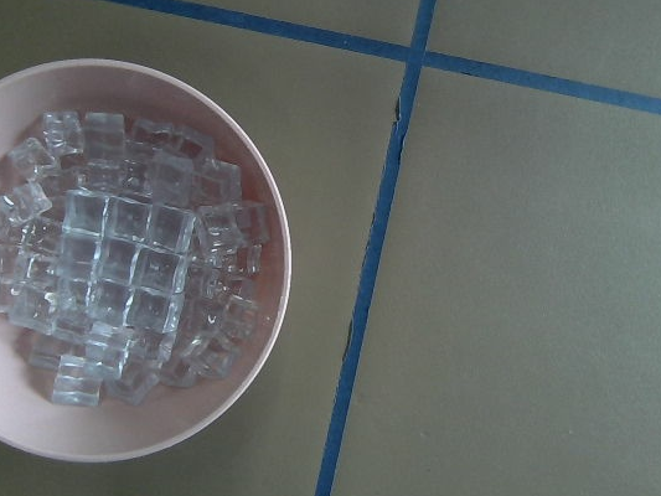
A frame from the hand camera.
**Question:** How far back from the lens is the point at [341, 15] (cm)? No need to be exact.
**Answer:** 38 centimetres

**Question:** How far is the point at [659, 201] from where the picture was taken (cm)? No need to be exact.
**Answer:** 38 centimetres

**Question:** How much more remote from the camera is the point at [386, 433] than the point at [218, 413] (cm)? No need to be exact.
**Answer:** 9 centimetres

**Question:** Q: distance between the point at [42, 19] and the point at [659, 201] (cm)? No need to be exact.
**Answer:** 43 centimetres

